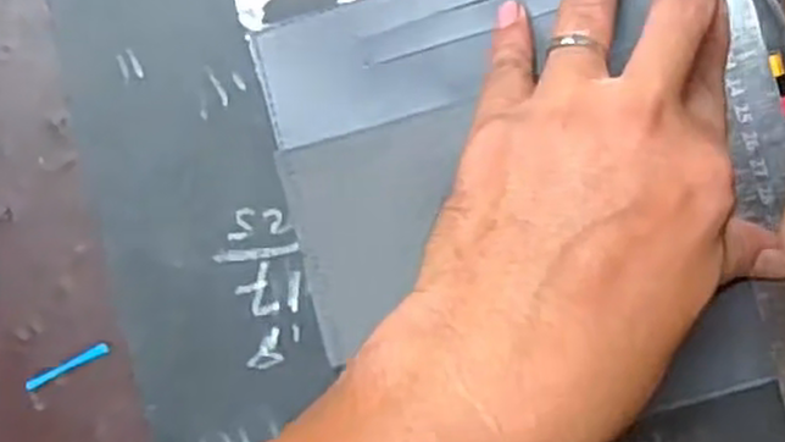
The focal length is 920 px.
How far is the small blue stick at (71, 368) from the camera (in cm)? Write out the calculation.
Endpoints: (25, 389), (110, 346)
True span ≈ 3.7 cm
Apparent span = sqrt((110 - 25)^2 + (389 - 346)^2) = 95 px
Distance = focal length * true span / apparent span = 920 * 3.7 / 95 = 35.8 cm
